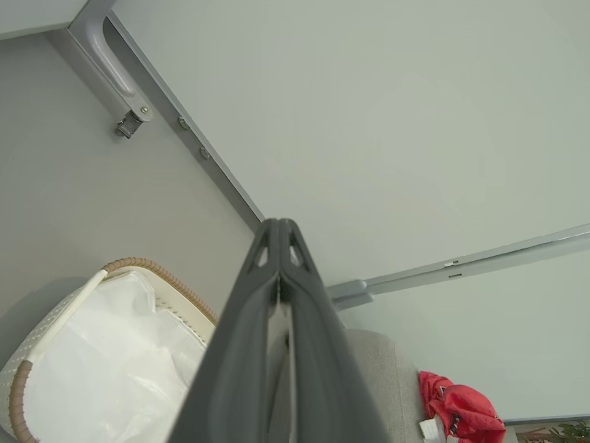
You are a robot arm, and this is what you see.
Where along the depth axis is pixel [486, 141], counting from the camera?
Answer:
Approx. 648 mm.
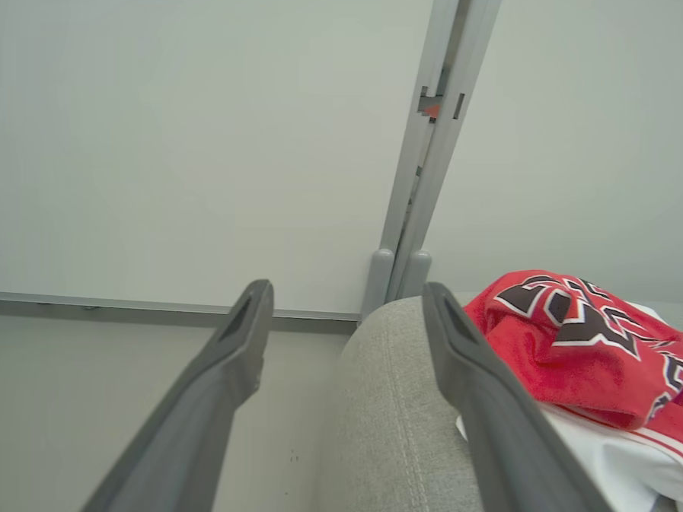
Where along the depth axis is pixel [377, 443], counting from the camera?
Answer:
Approx. 293 mm.
